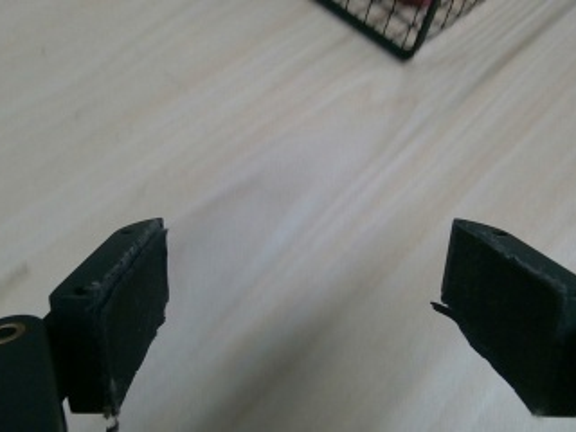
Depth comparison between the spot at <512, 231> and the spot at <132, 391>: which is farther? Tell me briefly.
I think the spot at <512, 231>.
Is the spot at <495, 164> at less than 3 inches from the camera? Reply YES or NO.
NO
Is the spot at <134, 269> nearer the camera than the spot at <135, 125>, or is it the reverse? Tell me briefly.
Closer: the spot at <134, 269>
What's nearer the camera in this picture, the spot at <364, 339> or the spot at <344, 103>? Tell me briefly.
Pretty sure it's the spot at <364, 339>.
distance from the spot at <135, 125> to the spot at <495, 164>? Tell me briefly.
Roughly 6.6 inches in a straight line.
